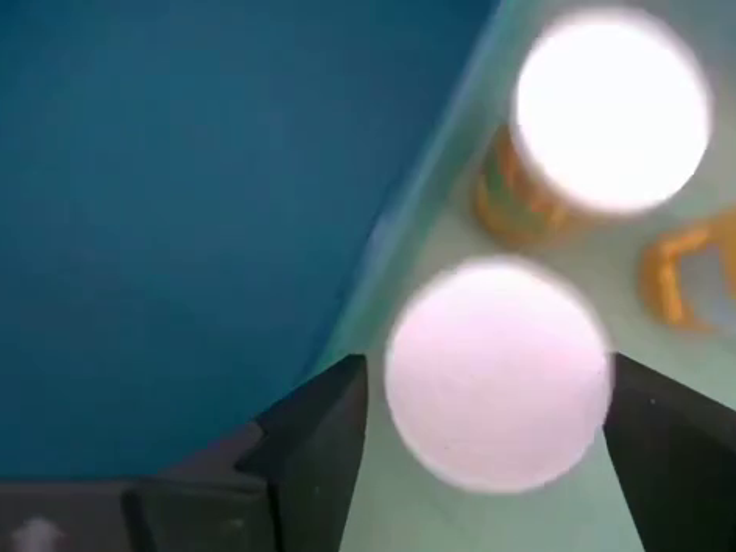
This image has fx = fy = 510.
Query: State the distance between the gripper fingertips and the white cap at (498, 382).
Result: 26 mm
